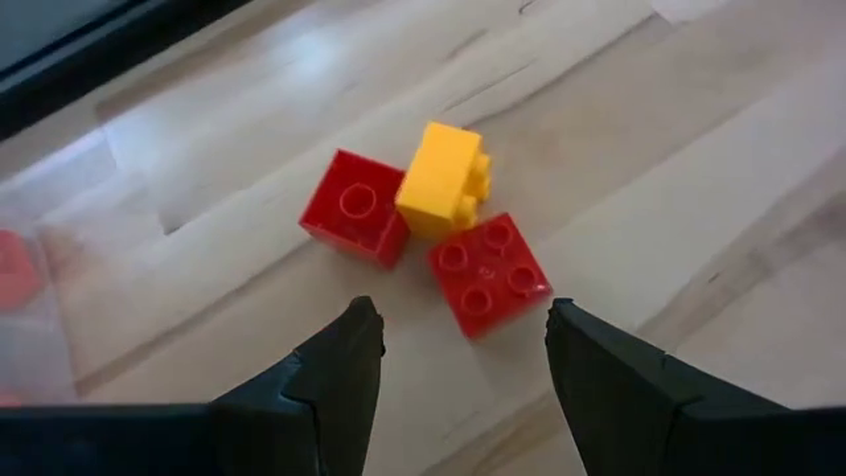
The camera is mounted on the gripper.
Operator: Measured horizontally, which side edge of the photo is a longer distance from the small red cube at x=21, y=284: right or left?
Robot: right
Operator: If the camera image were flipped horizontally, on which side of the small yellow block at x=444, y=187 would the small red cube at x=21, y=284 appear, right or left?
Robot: right
